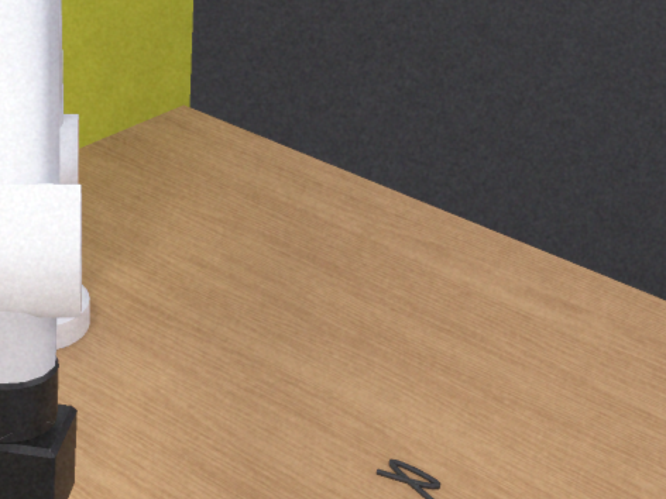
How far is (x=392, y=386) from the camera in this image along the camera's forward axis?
1.27 m

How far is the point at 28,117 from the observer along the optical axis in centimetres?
80.6

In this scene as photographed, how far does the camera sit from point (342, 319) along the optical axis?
1.36m

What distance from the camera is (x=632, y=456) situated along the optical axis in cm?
121.2

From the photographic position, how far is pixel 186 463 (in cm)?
114.6

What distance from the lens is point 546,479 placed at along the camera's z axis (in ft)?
3.84

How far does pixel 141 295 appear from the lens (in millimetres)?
1370

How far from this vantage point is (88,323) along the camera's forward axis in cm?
129.9

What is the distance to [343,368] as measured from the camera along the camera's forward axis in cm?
128.9
